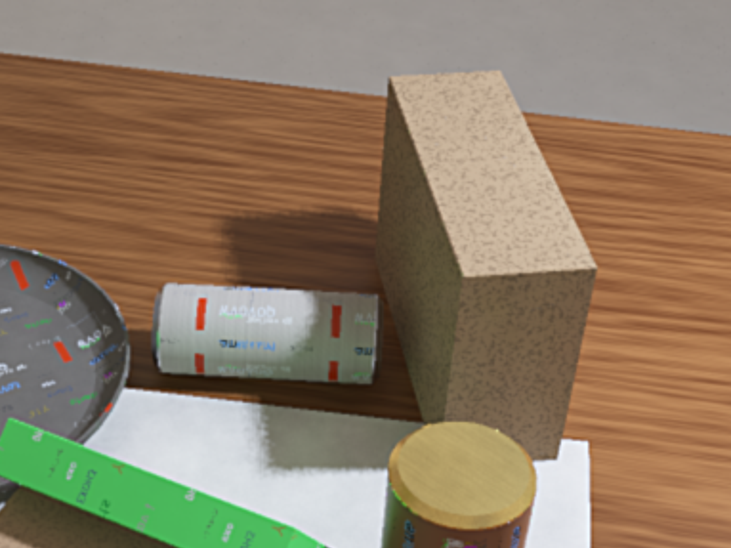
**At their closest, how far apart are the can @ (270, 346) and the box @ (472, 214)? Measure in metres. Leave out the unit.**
0.014

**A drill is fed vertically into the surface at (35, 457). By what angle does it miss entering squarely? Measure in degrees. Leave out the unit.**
37

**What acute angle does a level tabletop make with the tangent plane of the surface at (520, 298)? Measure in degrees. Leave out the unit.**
90

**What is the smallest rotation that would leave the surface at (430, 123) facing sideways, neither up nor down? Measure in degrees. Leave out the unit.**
90

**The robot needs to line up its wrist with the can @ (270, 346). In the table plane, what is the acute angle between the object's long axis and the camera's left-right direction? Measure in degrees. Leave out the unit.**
1

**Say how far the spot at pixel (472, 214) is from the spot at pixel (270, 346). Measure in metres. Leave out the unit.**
0.146

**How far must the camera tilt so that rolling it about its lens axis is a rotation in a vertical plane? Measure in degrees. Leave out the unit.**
37

